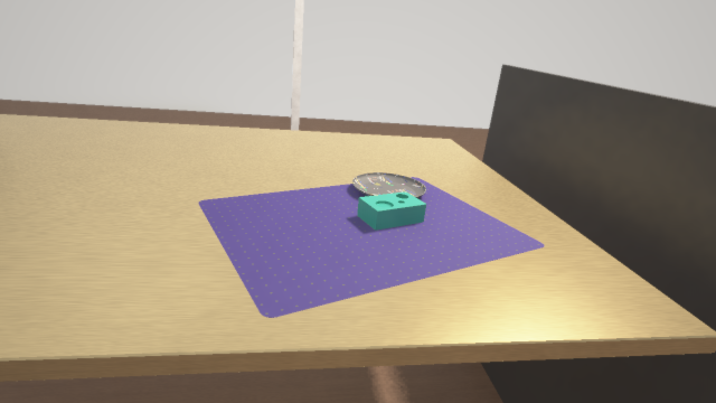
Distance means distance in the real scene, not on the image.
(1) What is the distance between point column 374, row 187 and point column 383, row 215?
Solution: 0.20 m
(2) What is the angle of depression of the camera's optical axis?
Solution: 22°
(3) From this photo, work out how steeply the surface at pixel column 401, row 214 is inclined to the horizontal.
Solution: 89°
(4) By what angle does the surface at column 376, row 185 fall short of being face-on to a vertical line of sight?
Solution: 2°
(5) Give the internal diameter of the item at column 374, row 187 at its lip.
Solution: 0.16 m
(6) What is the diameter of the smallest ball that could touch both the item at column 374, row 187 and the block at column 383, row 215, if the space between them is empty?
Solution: 0.01 m
